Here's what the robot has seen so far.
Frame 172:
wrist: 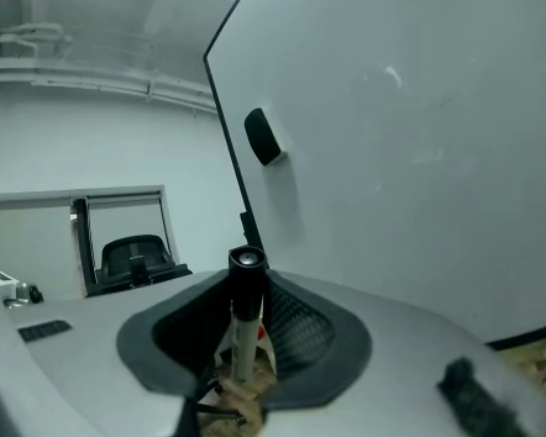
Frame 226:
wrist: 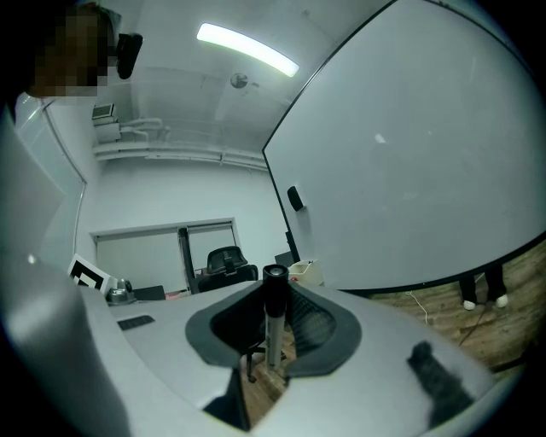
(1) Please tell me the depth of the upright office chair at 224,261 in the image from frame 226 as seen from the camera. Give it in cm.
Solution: Approx. 92.5 cm.
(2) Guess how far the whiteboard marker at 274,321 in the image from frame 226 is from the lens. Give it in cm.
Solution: Approx. 9.7 cm.
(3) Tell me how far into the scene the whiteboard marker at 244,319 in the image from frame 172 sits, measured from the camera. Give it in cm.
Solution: Approx. 11.2 cm.
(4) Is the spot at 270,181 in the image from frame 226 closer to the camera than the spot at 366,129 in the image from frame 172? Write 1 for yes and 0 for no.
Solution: 0
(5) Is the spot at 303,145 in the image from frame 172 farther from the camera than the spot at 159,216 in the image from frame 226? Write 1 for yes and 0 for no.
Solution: 0
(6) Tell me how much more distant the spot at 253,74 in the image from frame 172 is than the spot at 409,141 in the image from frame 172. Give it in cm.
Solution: Approx. 14.2 cm.
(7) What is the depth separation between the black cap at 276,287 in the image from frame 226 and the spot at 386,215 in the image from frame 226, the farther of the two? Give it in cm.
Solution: Approx. 20.7 cm.
